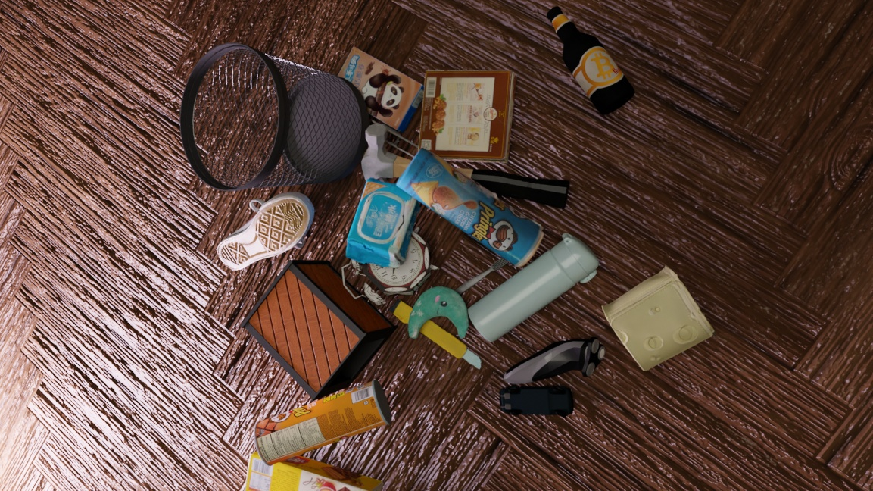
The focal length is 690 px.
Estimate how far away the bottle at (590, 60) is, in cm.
105.4
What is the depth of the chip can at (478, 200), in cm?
105.7
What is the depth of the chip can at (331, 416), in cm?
114.6
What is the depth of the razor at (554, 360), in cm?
105.1
